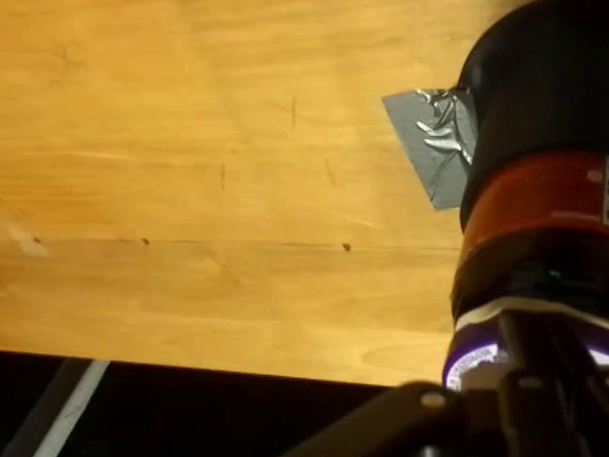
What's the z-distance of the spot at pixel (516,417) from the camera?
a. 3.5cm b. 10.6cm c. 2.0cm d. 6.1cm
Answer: b
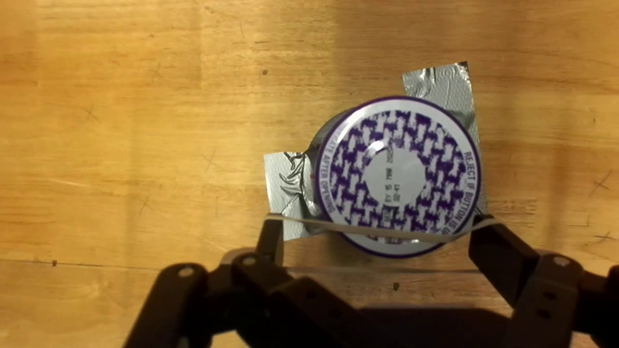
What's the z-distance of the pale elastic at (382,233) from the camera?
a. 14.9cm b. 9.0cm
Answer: a
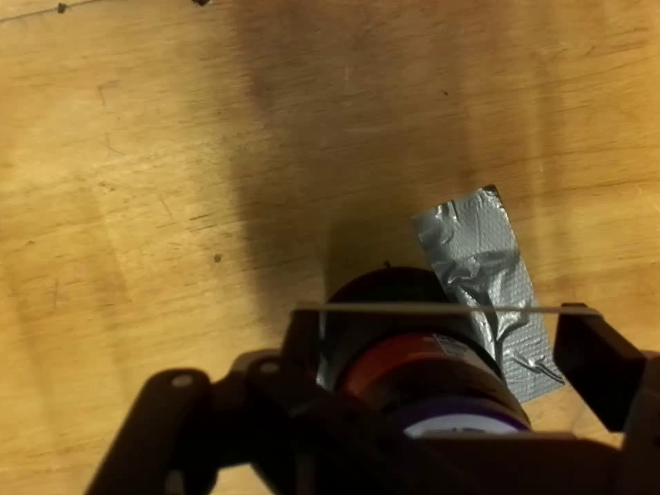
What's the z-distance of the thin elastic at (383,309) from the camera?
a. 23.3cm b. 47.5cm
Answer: a
